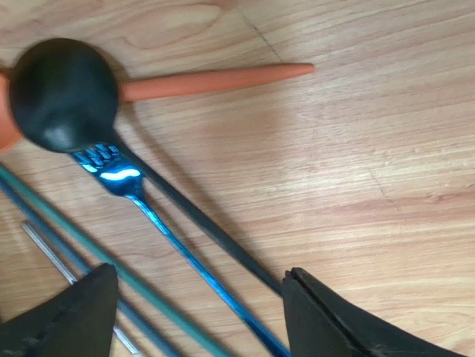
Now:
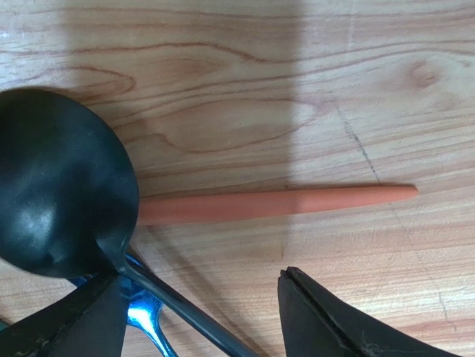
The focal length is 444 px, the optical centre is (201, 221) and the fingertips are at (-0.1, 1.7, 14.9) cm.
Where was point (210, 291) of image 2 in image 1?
[178, 167]
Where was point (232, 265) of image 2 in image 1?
[189, 141]
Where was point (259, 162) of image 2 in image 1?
[191, 52]
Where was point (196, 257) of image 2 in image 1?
[161, 135]
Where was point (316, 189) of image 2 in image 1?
[237, 70]
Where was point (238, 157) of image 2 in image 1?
[176, 50]
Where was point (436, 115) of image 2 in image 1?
[310, 4]
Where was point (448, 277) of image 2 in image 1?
[372, 151]
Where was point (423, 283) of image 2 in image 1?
[351, 158]
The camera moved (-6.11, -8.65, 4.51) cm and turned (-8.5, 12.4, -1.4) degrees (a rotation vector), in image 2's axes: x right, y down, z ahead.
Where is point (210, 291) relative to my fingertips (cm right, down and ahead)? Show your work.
In image 1: (178, 167)
Lens distortion: small
Corrected for the turn = (178, 167) rotated by (8.5, -12.4, 1.4) degrees = (79, 93)
Parallax in y = 93 - 291 = -198 px
Pixels from centre = 93 - 221 = -128 px
Depth = (focal length * move down - pixels from centre * move ahead) / parallax = (444 * (-8.65) - (-128) * 4.51) / (-198) = (-3840.6 - (-577.28)) / (-198) = -3263.32 / (-198) = 16.5 cm
Right of the camera = (x - centre x) * depth / focal length = (210 - 201) * 16.5 / 444 = 0.3 cm
Down from the camera = (y - centre y) * depth / focal length = (291 - 221) * 16.5 / 444 = 2.6 cm
Offset = (right, down, depth) - fingertips = (0.3, 2.6, 16.5) - (-0.1, 1.7, 14.9) = (0.4, 0.9, 1.6) cm
Between the fingers? maybe
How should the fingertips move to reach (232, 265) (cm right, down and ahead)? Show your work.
In image 1: (189, 141)
Lens distortion: small
Corrected for the turn = (189, 141) rotated by (8.5, -12.4, 1.4) degrees = (91, 65)
Parallax in y = 65 - 265 = -200 px
Pixels from centre = 65 - 221 = -156 px
Depth = (focal length * move down - pixels from centre * move ahead) / parallax = (444 * (-8.65) - (-156) * 4.51) / (-200) = (-3840.6 - (-703.56)) / (-200) = -3137.04 / (-200) = 15.7 cm
Right of the camera = (x - centre x) * depth / focal length = (232 - 201) * 15.7 / 444 = 1.1 cm
Down from the camera = (y - centre y) * depth / focal length = (265 - 221) * 15.7 / 444 = 1.6 cm
Offset = (right, down, depth) - fingertips = (1.1, 1.6, 15.7) - (-0.1, 1.7, 14.9) = (1.2, -0.1, 0.8) cm
Between the fingers? maybe
